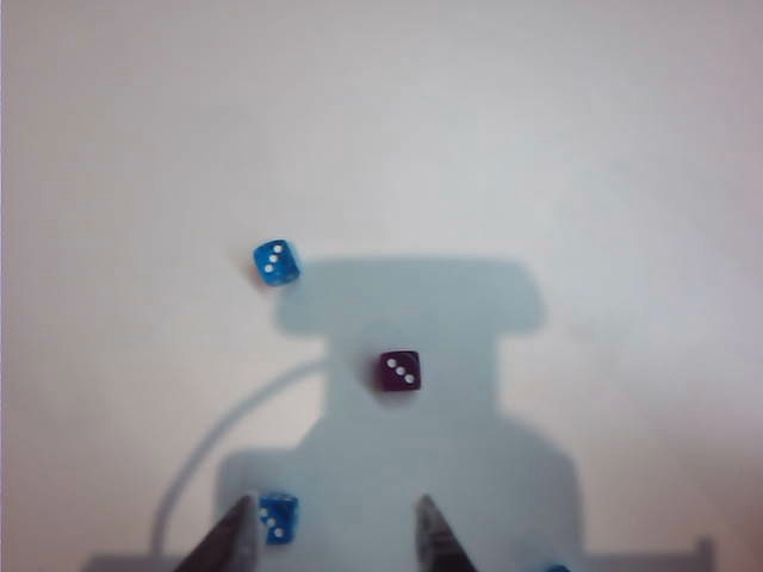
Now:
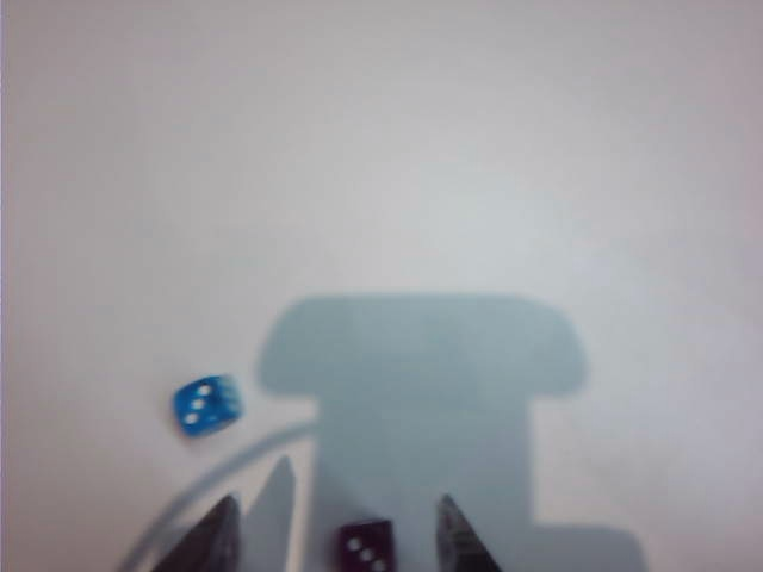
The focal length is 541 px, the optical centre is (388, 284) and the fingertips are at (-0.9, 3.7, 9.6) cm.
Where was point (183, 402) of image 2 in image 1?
[262, 255]
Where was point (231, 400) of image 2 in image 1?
[296, 260]
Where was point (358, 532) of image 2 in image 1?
[393, 355]
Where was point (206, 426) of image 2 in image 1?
[277, 278]
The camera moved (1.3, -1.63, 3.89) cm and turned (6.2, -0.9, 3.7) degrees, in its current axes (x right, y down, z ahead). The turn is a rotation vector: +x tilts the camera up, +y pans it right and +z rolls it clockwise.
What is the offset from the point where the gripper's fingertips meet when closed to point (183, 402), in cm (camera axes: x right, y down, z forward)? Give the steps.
Match in image 1: (262, 255)
Lens distortion: small
Without the rotation = (262, 255) rotated by (-6.2, 0.9, -3.7) degrees = (271, 321)
Parallax in x = 271 - 183 = 88 px
Pixels from centre = 271 - 388 = -117 px
Depth = (focal length × move right - pixels from centre × move ahead) / parallax = (541 × 1.3 - (-117) × 3.89) / 88 = (703.3 - (-455.13)) / 88 = 1158.43 / 88 = 13.2 cm
Right of the camera = (x - centre x) × depth / focal length = (183 - 388) × 13.2 / 541 = -5.0 cm
Down from the camera = (y - centre y) × depth / focal length = (402 - 284) × 13.2 / 541 = 2.9 cm
From the fingertips = (right, down, depth) - fingertips = (-5.0, 2.9, 13.2) - (-0.9, 3.7, 9.6) = (-4.1, -0.8, 3.6) cm
Between the fingers? no
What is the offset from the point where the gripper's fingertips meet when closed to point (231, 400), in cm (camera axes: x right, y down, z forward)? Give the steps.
Match in image 1: (296, 260)
Lens distortion: small
Without the rotation = (296, 260) rotated by (-6.2, 0.9, -3.7) degrees = (305, 324)
Parallax in y = 324 - 400 = -76 px
Pixels from centre = 324 - 284 = 40 px
Depth = (focal length × move down - pixels from centre × move ahead) / parallax = (541 × (-1.63) - 40 × 3.89) / (-76) = (-881.83 - 155.6) / (-76) = -1037.43 / (-76) = 13.7 cm
Right of the camera = (x - centre x) × depth / focal length = (231 - 388) × 13.7 / 541 = -4.0 cm
Down from the camera = (y - centre y) × depth / focal length = (400 - 284) × 13.7 / 541 = 2.9 cm
From the fingertips = (right, down, depth) - fingertips = (-4.0, 2.9, 13.7) - (-0.9, 3.7, 9.6) = (-3.1, -0.8, 4.1) cm
Between the fingers? no
